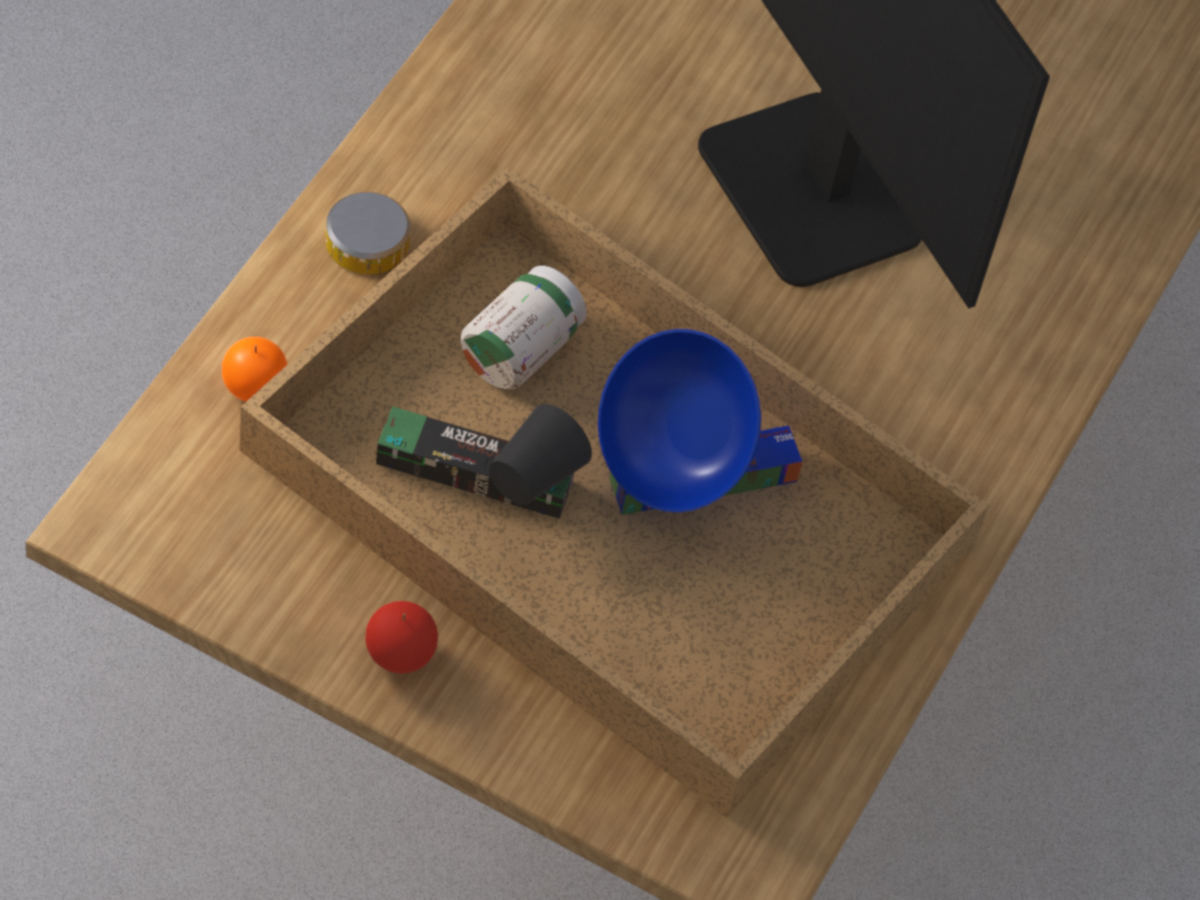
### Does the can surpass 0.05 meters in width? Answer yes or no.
Yes.

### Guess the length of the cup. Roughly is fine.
0.1 meters.

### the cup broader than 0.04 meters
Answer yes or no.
Yes.

